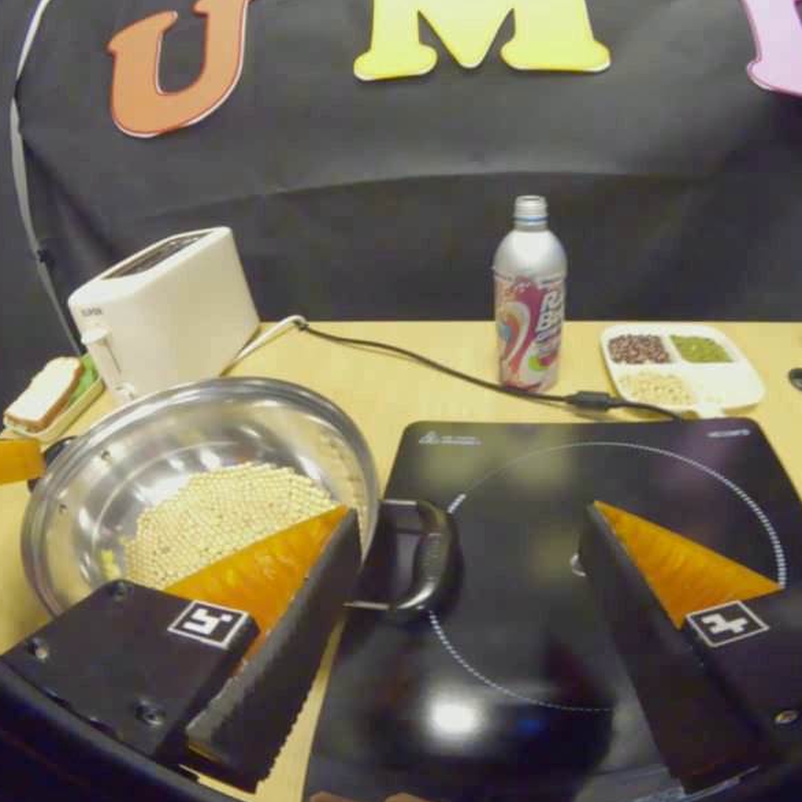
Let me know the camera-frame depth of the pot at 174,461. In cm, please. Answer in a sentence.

The distance between the lens and the pot at 174,461 is 29.5 centimeters.

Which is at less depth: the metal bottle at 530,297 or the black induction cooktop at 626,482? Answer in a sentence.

Depth-wise, of the metal bottle at 530,297 and the black induction cooktop at 626,482, the nearer is the black induction cooktop.

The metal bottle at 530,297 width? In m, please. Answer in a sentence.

The width across the metal bottle at 530,297 works out to 0.062 meters.

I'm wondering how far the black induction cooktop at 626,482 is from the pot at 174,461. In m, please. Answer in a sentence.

A string stretched from the pot at 174,461 to the black induction cooktop at 626,482 would measure 0.349 meters.

